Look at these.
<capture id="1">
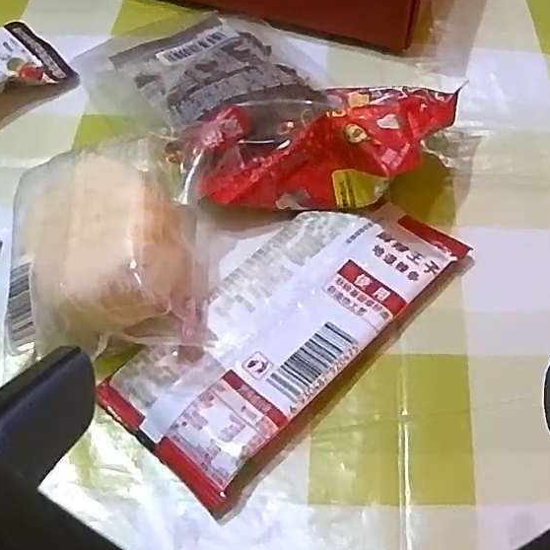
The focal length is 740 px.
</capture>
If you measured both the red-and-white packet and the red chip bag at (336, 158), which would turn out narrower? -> red chip bag
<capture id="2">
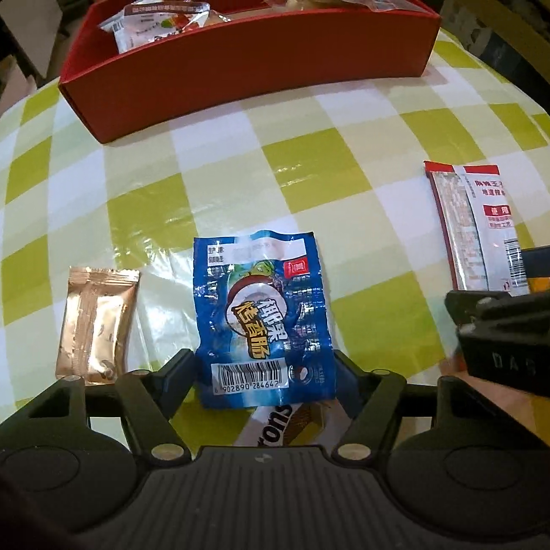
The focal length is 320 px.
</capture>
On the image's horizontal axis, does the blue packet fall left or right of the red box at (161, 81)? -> right
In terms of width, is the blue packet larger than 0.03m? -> yep
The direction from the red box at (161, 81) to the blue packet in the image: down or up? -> down
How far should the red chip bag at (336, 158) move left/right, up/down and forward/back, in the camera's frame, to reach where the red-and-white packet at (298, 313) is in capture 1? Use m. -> left: 0.014, down: 0.055, back: 0.024
